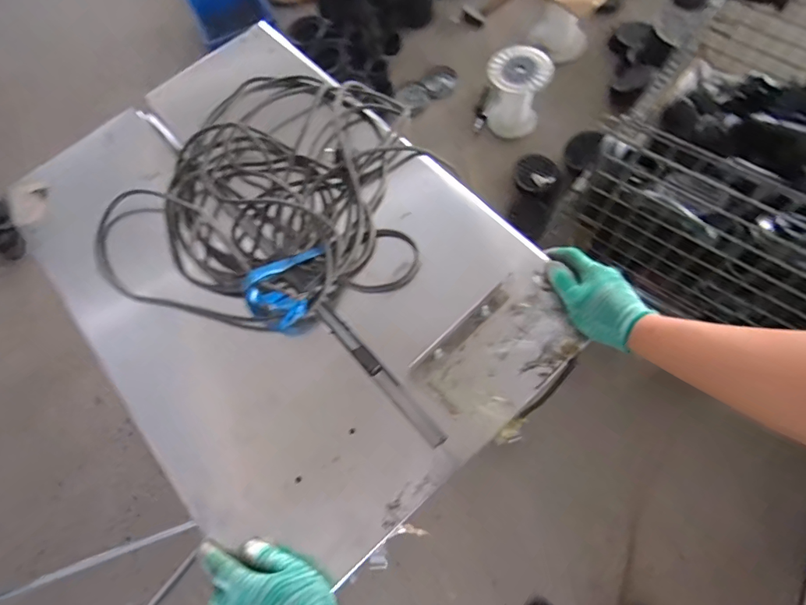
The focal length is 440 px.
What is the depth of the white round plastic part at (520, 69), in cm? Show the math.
Edges: (486, 68), (555, 68)
True span ≈ 21.9 cm
Span in pixels = 555 - 486 = 69 px
Depth = focal length × true span / span in pixels = 440 × 21.9 / 69 = 139.7 cm
